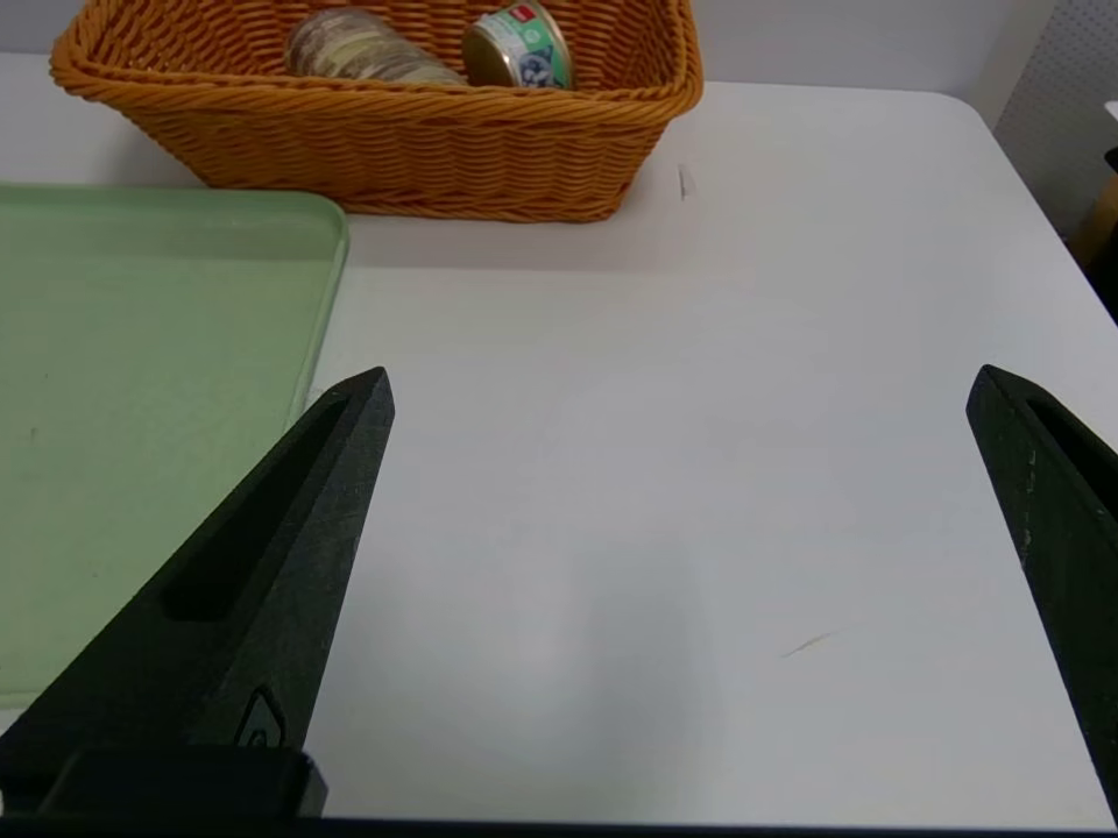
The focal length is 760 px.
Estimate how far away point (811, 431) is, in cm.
34.0
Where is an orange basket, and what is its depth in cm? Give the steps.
Position in the image: (412, 149)
Endpoints: (117, 110), (687, 110)
Size in the image = 687 - 117 = 570 px
Physical size: about 25.4 cm
Depth = focal length * physical size / size in the image = 760 * 25.4 / 570 = 33.9 cm
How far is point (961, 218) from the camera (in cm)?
45.2
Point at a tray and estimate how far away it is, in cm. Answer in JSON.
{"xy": [97, 318], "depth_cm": 34.9}
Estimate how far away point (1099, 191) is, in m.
1.564
